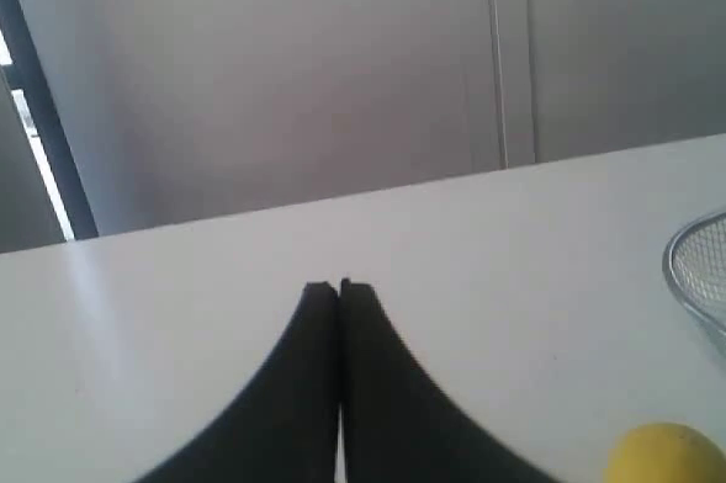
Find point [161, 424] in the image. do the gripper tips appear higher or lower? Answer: The gripper tips are higher in the image.
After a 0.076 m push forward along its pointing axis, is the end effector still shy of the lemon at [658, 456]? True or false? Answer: True.
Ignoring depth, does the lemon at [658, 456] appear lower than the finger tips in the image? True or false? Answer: True.
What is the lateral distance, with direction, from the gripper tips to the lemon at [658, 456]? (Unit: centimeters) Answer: My estimate is 14.6 cm to the right.
